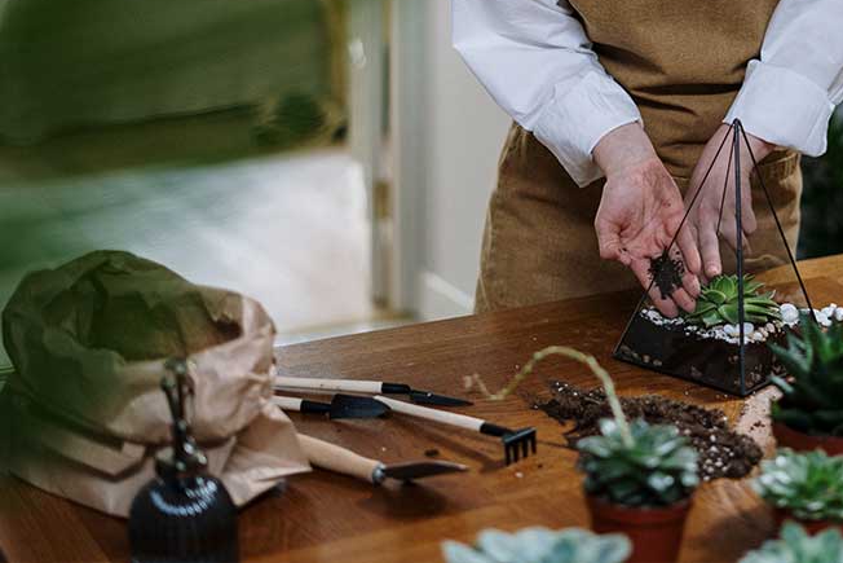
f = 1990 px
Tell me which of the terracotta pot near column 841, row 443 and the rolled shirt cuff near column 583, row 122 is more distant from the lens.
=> rolled shirt cuff
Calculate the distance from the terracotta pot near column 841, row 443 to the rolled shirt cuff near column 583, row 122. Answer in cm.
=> 62.0
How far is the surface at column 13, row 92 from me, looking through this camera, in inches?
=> 32.0
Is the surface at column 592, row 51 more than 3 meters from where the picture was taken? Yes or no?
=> no
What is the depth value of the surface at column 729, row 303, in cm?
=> 172.8
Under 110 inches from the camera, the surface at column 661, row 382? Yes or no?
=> yes
